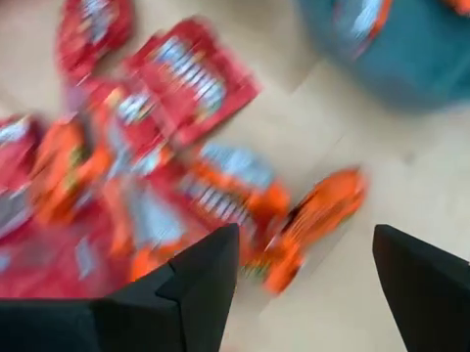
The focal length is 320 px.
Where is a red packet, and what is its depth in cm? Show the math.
Pixel: (201, 64)
Edge pixels: (157, 35), (221, 123)
Size in pixels = √((221 - 157)² + (123 - 35)²) = 109 px
Actual size ≈ 8.3 cm
Depth = focal length · actual size / size in pixels = 320 · 8.3 / 109 = 24.4 cm
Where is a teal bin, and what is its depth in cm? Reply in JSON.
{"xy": [436, 62], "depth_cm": 21.2}
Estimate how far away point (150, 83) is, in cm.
21.7
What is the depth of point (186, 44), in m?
0.226
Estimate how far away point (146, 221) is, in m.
0.215
